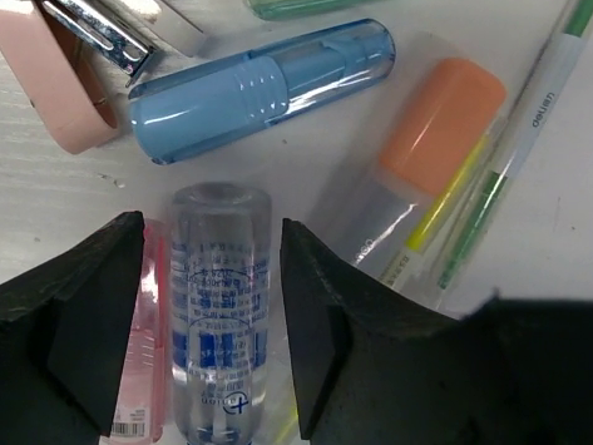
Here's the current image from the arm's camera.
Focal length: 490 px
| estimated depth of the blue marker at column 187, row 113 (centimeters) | 15.0 |
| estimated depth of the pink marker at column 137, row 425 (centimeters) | 17.5 |
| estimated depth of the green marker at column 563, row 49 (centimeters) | 16.1 |
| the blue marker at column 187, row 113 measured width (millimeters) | 23 |
